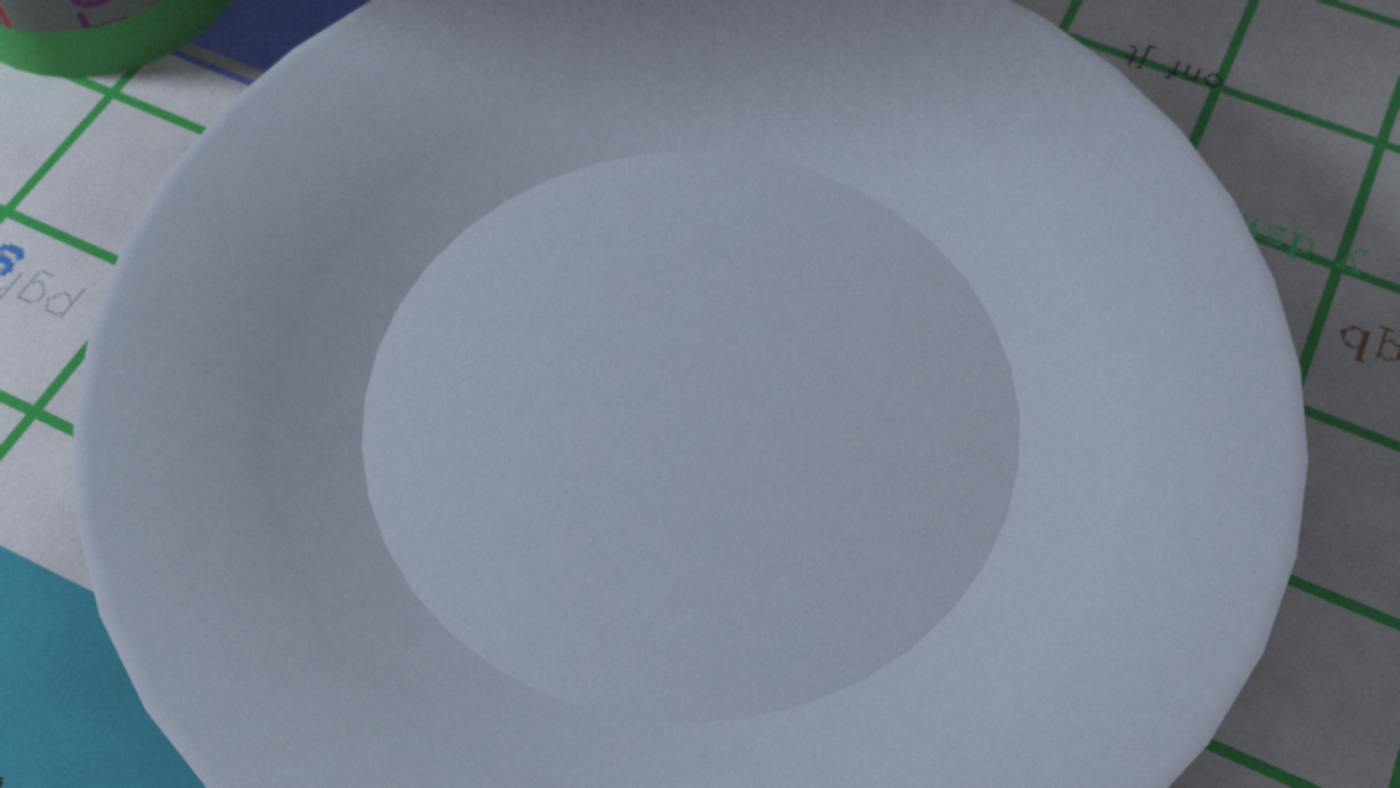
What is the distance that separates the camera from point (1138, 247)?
31.6 cm

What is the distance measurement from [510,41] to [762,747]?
16.5 cm

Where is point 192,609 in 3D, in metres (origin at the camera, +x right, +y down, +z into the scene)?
(-0.089, 0.038, 0.273)

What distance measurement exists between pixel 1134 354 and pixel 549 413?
116 mm

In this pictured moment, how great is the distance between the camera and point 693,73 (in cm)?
34.9

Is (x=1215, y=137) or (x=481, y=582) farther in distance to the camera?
(x=1215, y=137)

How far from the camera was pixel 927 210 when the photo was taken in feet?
1.099

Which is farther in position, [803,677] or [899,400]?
[899,400]

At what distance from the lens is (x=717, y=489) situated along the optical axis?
303 millimetres

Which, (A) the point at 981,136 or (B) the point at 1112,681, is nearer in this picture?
(B) the point at 1112,681

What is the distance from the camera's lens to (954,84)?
34.0 centimetres

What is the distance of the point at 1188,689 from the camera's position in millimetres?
262

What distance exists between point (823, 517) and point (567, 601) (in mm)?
51

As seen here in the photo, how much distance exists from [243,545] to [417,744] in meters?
0.051

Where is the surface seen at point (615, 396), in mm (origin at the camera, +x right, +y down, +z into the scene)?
(-17, 1, 313)

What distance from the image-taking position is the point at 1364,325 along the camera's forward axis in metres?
0.326

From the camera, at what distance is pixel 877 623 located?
28.8cm
